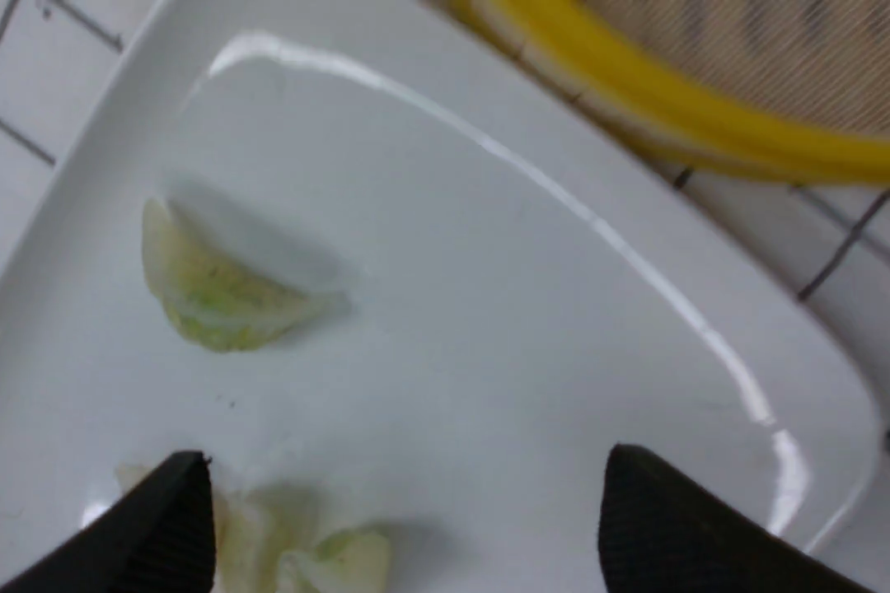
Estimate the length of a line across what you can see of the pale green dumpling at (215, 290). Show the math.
True span ≈ 2.9 cm
Edge pixels: (188, 339), (233, 260)
Span in pixels = √((233 − 188)² + (339 − 260)²) = 91 px
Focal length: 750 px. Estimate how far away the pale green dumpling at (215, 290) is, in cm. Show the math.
Depth = focal length × true span ÷ span in pixels = 750 × 2.9 ÷ 91 = 23.9 cm
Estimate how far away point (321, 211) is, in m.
0.227
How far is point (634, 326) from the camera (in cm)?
23.2
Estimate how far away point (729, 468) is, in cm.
23.7
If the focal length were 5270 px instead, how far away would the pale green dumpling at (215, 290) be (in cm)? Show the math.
Depth = focal length × true span ÷ span in pixels = 5270 × 2.9 ÷ 91 = 167.9 cm
